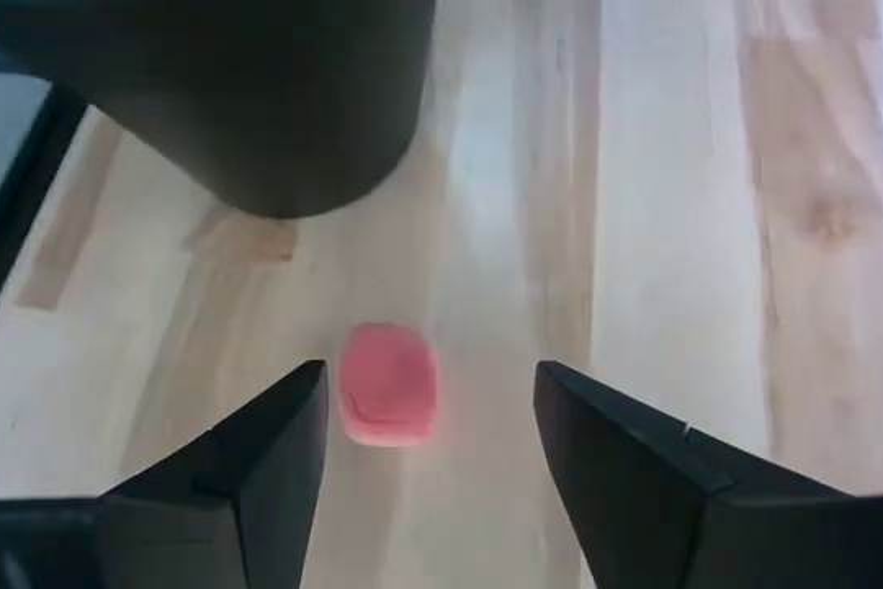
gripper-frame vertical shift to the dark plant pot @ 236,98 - 55 mm up.
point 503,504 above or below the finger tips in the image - Below.
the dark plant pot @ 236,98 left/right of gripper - Left.
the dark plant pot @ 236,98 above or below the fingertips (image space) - Above.
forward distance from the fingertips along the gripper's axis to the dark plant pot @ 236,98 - 29 mm.
